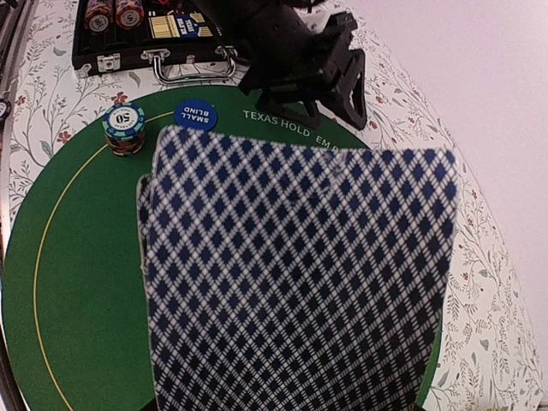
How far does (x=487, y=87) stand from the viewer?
0.414 metres

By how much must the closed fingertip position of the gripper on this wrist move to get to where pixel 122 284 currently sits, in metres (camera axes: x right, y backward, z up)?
(-0.127, -0.119, -0.014)

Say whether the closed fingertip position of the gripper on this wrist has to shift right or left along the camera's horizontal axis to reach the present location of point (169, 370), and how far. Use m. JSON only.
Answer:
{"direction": "left", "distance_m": 0.023}

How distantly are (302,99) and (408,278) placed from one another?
0.209 meters

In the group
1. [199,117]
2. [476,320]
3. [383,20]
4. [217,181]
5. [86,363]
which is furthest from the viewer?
[383,20]

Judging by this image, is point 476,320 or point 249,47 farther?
point 476,320

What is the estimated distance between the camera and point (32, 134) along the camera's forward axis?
0.226 m

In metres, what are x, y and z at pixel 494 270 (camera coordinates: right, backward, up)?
(0.387, -0.406, -0.117)

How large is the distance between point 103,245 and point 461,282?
45.0cm

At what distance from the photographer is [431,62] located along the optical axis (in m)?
0.500

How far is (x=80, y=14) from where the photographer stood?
270 mm

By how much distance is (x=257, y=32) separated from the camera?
189 mm

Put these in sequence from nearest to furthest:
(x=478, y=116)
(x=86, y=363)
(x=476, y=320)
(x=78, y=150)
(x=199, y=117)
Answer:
(x=86, y=363)
(x=78, y=150)
(x=199, y=117)
(x=476, y=320)
(x=478, y=116)

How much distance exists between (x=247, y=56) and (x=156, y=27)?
197 millimetres

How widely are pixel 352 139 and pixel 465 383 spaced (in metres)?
0.382

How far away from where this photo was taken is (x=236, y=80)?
35.1 cm

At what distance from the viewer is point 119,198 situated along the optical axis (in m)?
0.239

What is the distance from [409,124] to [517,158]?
222 mm

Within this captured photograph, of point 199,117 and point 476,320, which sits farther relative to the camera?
point 476,320

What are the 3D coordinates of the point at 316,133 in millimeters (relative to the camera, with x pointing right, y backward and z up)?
(52, -359, 89)

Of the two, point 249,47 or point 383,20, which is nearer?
point 249,47

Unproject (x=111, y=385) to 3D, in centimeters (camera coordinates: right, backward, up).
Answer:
(-13.0, -17.5, -14.4)

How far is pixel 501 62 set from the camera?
1.221ft

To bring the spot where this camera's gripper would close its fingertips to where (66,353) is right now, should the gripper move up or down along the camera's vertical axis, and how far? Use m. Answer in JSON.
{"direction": "down", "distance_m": 0.067}

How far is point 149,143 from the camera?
10.71 inches

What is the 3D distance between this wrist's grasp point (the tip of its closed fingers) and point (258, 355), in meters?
0.048

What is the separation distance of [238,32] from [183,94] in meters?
0.144
